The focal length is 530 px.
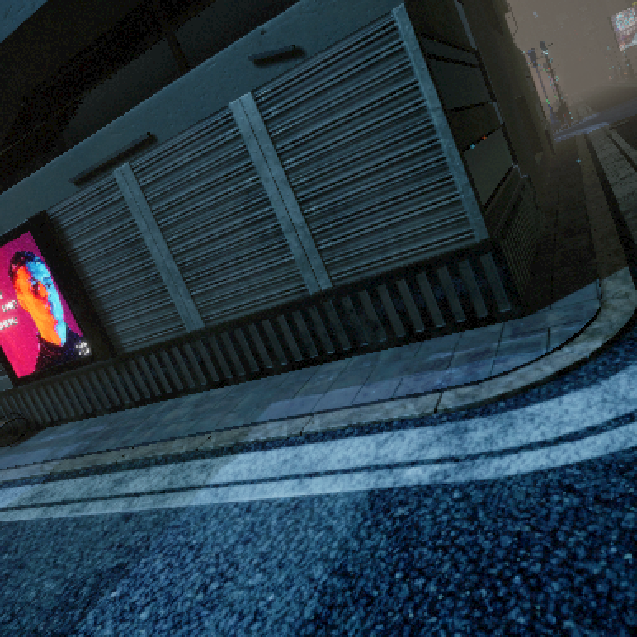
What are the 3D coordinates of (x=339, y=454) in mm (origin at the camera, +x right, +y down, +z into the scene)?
(159, 1007, 4090)

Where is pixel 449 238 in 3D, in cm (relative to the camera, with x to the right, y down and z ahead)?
(124, -78, 494)

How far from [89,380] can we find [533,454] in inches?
263

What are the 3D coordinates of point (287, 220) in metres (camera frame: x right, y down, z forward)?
(-0.32, -1.07, 5.56)

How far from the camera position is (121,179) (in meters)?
6.27

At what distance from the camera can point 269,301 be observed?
239 inches

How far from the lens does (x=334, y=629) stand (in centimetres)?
257

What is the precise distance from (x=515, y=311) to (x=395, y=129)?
203 centimetres

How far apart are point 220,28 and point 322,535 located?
20.0 feet

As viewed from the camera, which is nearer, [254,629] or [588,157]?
[254,629]

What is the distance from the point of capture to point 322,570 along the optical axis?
2.98 metres

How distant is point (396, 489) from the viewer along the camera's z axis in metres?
3.38

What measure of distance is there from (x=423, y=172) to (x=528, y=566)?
3406mm

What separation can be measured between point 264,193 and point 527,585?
14.1 ft

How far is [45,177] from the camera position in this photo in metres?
6.84

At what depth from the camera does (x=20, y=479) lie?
6.96 metres

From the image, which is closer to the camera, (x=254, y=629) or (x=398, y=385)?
(x=254, y=629)

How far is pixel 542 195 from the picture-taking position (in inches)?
385

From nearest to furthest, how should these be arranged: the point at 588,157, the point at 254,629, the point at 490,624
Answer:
the point at 490,624 < the point at 254,629 < the point at 588,157

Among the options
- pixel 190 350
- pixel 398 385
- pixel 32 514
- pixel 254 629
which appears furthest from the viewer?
pixel 190 350

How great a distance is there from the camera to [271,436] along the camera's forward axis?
487 cm

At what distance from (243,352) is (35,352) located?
3.93 metres

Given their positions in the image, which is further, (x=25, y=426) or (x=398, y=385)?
(x=25, y=426)
